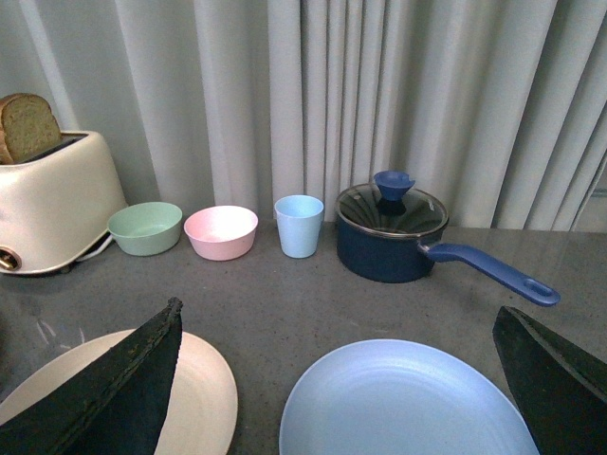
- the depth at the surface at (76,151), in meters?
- That's 0.581 meters.
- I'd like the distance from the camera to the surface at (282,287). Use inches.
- Estimated at 21.3 inches.
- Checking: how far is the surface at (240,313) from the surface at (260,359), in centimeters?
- I get 8.2 centimeters.
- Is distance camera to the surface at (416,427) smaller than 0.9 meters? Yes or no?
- yes
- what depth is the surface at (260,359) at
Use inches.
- 17.0 inches or so.
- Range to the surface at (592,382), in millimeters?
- 71 millimeters, roughly.
